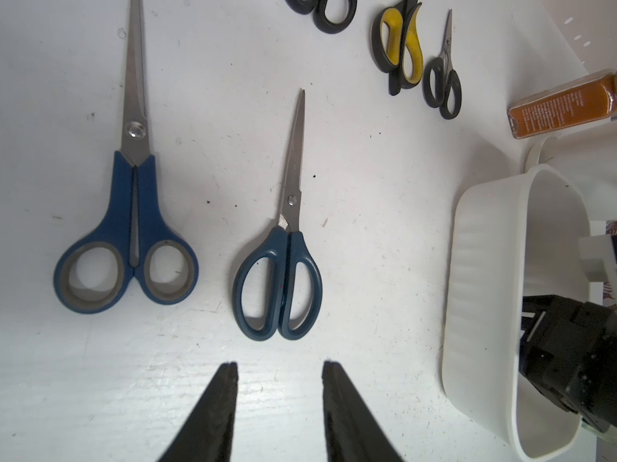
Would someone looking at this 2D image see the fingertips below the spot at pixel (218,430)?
No
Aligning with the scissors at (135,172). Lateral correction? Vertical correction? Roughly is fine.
Left 8 centimetres, up 5 centimetres
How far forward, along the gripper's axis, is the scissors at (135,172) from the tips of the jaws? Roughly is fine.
About 8 centimetres
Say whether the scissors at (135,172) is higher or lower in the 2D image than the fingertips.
Higher
